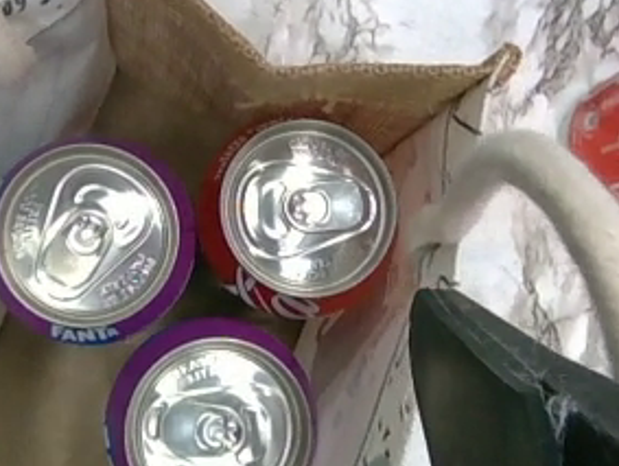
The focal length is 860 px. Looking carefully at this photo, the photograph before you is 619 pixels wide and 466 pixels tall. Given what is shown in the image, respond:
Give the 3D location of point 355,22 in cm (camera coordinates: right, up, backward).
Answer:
(2.0, 9.5, -39.2)

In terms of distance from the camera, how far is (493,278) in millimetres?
391

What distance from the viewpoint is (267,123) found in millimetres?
264

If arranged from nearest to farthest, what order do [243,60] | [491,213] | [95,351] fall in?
[243,60], [95,351], [491,213]

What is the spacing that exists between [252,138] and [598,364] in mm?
217

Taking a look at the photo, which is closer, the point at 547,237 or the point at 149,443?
the point at 149,443

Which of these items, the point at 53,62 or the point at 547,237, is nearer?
the point at 53,62

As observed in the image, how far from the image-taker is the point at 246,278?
0.26 m

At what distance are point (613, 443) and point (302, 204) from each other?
0.589ft

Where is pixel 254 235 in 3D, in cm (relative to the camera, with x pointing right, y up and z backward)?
(-1.7, -0.1, -25.5)

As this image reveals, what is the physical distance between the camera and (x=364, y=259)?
0.855ft

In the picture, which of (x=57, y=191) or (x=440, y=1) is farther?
(x=440, y=1)

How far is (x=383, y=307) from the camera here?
0.27 m

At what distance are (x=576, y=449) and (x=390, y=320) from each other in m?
0.17

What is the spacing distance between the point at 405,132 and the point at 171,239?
0.260 ft

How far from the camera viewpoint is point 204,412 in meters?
0.25

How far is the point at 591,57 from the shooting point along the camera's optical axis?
1.353 feet

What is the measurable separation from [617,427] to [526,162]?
6.9 centimetres

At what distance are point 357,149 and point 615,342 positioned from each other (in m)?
0.14

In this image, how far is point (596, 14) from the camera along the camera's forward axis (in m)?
0.41

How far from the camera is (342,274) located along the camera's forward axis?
26.0cm

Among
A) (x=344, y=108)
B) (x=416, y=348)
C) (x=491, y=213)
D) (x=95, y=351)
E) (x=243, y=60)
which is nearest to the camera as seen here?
(x=416, y=348)

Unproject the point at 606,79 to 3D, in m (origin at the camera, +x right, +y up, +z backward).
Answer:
(0.129, 0.067, -0.388)
